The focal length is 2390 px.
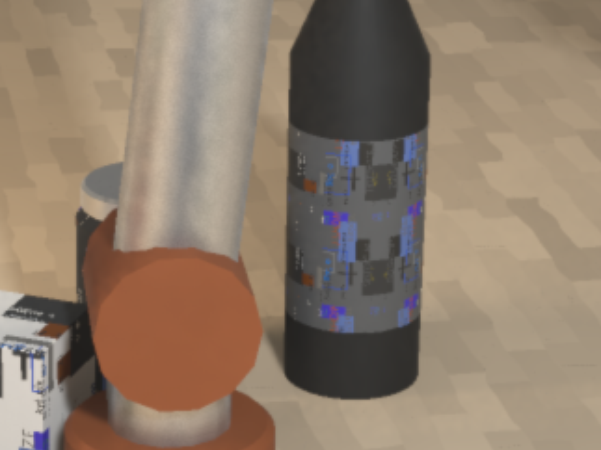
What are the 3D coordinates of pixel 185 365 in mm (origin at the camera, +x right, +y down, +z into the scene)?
(-55, 67, 1147)

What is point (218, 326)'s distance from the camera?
114.2 cm

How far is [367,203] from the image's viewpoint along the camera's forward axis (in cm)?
127.1

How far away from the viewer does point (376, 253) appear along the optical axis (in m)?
1.283

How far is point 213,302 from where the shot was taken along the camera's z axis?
1.137 m

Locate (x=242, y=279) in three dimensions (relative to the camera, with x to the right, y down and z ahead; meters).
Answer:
(-0.028, 0.026, 1.145)

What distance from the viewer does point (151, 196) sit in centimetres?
113.3

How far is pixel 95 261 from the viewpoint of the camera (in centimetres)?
117.7

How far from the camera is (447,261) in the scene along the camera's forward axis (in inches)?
59.25

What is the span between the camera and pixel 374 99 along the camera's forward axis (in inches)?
49.24

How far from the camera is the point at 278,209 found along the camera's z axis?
158.5 cm
